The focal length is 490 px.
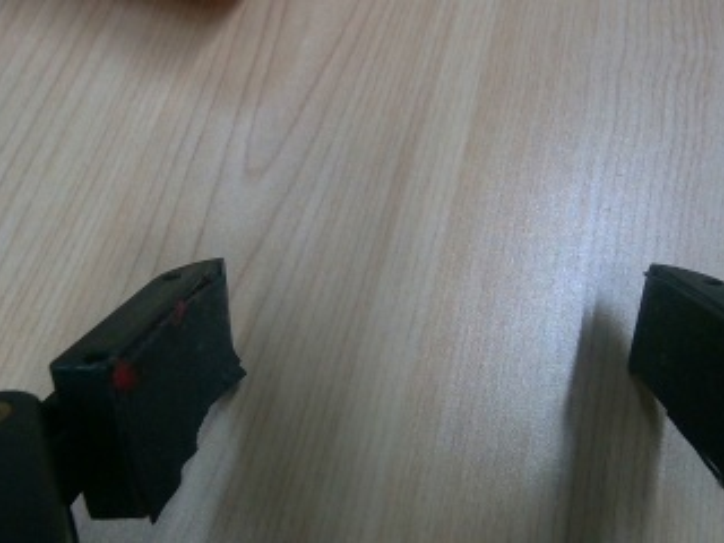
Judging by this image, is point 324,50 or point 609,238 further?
point 324,50

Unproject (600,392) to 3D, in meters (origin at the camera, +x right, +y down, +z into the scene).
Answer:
(0.049, 0.025, 0.097)

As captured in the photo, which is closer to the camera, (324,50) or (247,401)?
(247,401)

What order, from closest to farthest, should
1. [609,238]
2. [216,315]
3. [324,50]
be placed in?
1. [216,315]
2. [609,238]
3. [324,50]

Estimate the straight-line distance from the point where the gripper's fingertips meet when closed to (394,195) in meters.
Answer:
0.026

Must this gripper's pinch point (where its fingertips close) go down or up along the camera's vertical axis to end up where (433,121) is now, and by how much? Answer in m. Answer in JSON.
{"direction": "up", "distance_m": 0.044}

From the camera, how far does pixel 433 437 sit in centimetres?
9.7

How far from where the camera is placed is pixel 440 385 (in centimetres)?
10.0

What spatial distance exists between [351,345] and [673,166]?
0.086 m

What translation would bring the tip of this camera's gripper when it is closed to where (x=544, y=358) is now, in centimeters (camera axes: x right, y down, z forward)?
(2.2, 1.0, -1.3)

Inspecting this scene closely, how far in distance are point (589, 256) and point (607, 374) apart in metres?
0.026

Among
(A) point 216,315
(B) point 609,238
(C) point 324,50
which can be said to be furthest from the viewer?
(C) point 324,50

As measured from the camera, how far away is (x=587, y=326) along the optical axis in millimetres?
102

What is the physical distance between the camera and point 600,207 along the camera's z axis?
0.110 meters

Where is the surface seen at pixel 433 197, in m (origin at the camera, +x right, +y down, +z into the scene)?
(0.017, -0.017, 0.113)

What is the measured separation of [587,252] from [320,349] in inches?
2.46

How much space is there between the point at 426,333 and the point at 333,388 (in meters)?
0.022

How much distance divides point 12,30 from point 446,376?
0.145 meters

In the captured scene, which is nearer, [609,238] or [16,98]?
[609,238]

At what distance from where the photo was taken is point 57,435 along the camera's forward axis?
64mm

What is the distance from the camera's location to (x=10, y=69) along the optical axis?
13.2 cm

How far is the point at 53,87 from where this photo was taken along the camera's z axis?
12.9cm

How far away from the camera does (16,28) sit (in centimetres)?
13.6

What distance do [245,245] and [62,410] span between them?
5.5 centimetres

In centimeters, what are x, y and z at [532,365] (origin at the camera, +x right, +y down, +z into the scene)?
(3.5, 1.9, 10.0)

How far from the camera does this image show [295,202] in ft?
0.376

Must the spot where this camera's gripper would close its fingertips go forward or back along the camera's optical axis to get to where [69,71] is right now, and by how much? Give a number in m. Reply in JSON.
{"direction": "forward", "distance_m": 0.018}
